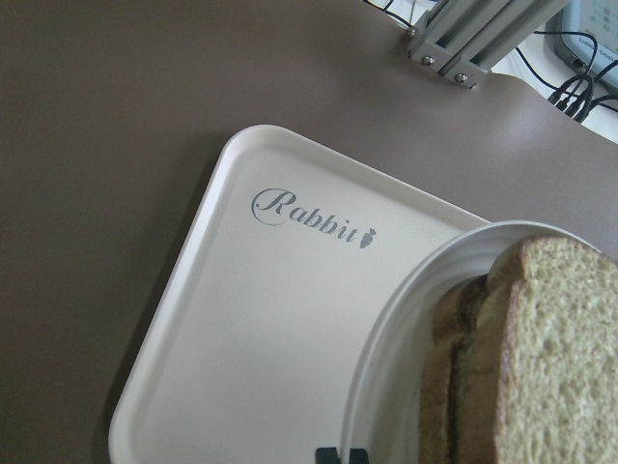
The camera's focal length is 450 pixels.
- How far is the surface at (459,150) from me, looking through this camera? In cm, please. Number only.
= 37
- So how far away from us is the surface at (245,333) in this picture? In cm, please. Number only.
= 26
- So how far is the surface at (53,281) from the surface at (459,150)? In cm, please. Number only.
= 30
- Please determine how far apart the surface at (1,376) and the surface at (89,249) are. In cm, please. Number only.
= 7
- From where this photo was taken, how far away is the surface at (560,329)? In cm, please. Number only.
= 14
